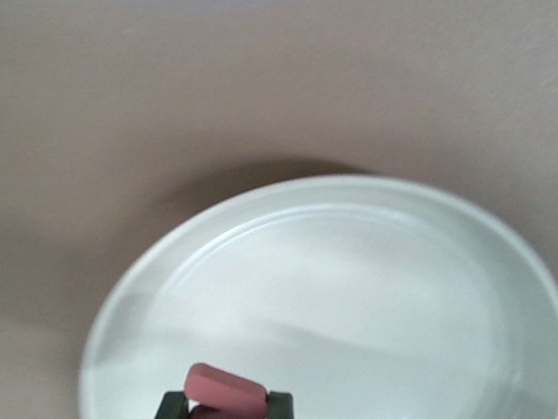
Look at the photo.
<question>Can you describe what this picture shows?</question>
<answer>A gripper at the bottom edge holds a small reddish-pink object over a pale round plate on a plain brownish surface.</answer>
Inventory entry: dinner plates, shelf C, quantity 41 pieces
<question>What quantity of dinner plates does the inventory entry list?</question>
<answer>The entry lists 41 pieces.</answer>
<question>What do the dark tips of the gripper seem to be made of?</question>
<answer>Possibly rubber or plastic</answer>
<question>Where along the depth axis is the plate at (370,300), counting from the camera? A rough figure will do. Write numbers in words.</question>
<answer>two hundred nineteen millimetres</answer>
